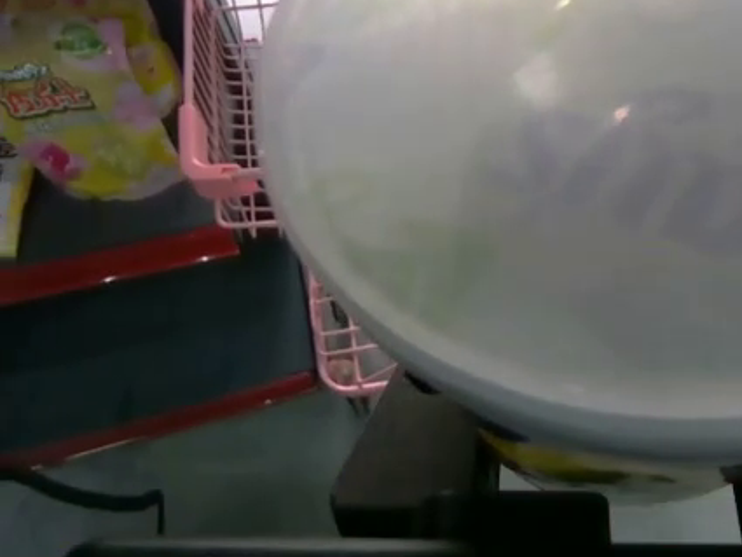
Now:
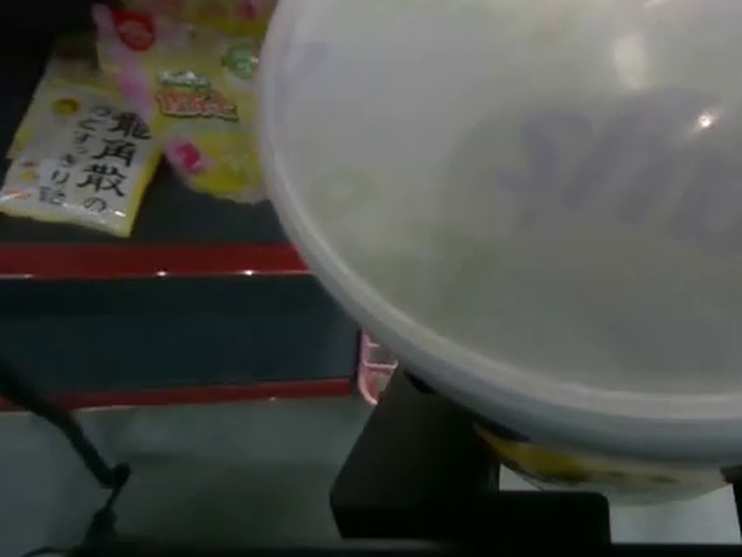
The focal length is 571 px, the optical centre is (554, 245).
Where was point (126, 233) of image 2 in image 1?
[13, 254]
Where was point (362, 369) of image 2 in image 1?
[319, 358]
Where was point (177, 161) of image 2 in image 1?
[46, 168]
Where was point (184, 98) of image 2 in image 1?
[29, 95]
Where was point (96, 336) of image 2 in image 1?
[36, 390]
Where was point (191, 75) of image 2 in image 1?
[28, 68]
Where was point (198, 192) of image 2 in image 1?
[82, 199]
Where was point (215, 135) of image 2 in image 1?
[78, 130]
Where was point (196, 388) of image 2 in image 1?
[154, 417]
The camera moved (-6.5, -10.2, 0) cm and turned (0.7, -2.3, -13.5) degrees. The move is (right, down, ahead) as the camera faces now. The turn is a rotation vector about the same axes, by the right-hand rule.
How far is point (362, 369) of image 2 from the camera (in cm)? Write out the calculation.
Same point in image 1: (319, 358)
Lens distortion: small
Without the rotation = (319, 358) rotated by (-0.7, 2.3, 13.5) degrees = (325, 309)
Shift in y = 309 - 369 = -60 px
Pixels from centre = 309 - 245 = 64 px
Depth = (focal length * move down - pixels from centre * move ahead) / shift = (571 * (-10.2) - 64 * 0) / (-60) = (-5824.2 - 0) / (-60) = -5824.2 / (-60) = 97.1 cm
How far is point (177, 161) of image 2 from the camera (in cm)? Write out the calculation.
Same point in image 1: (46, 168)
Lens distortion: small
Without the rotation = (46, 168) rotated by (-0.7, 2.3, 13.5) degrees = (116, 68)
Shift in y = 68 - 161 = -93 px
Pixels from centre = 68 - 245 = -177 px
Depth = (focal length * move down - pixels from centre * move ahead) / shift = (571 * (-10.2) - (-177) * 0) / (-93) = (-5824.2 - 0) / (-93) = -5824.2 / (-93) = 62.6 cm
